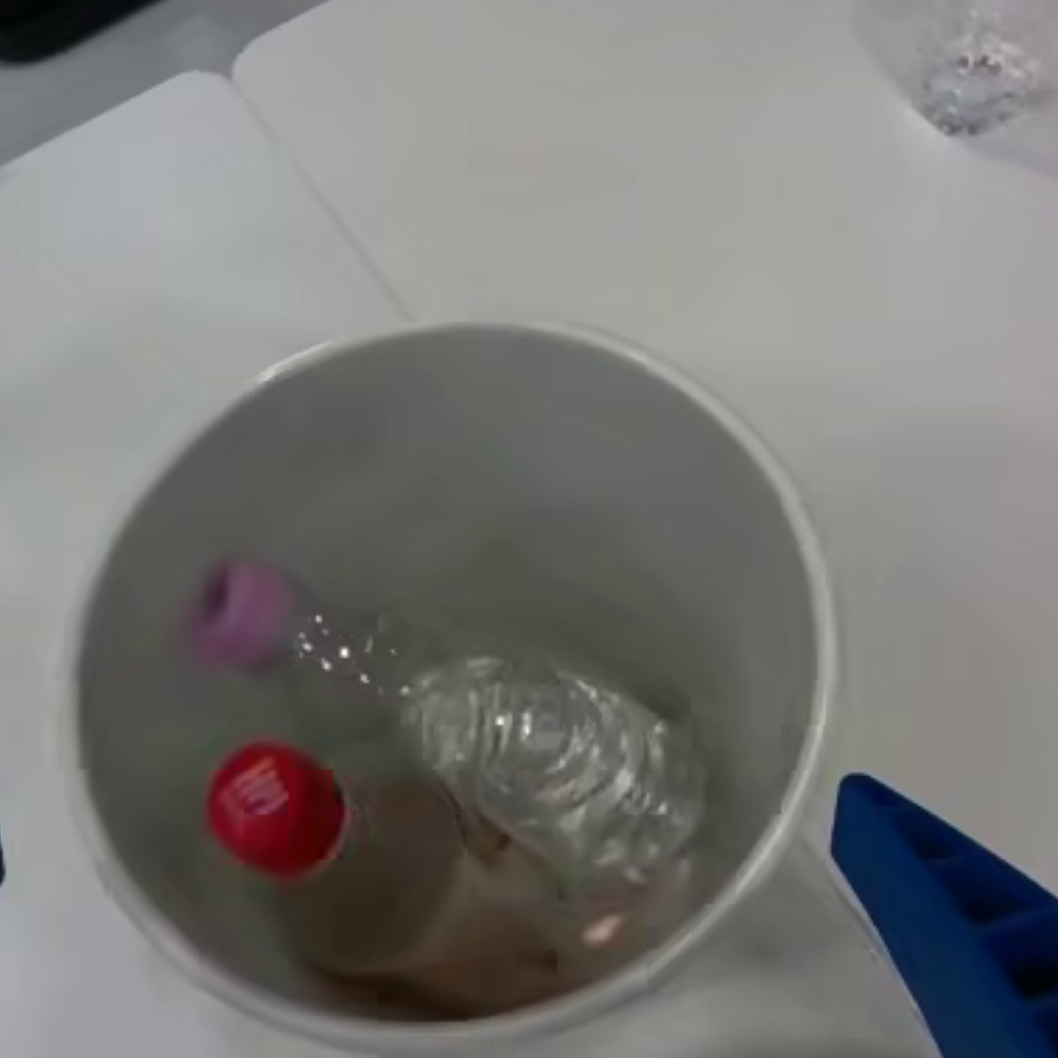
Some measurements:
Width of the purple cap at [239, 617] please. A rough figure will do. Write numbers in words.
Three centimetres

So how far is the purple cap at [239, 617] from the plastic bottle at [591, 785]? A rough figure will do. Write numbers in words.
Fourteen centimetres

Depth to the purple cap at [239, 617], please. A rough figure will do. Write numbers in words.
Thirty-five centimetres

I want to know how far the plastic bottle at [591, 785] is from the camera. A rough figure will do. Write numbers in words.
Thirty-eight centimetres

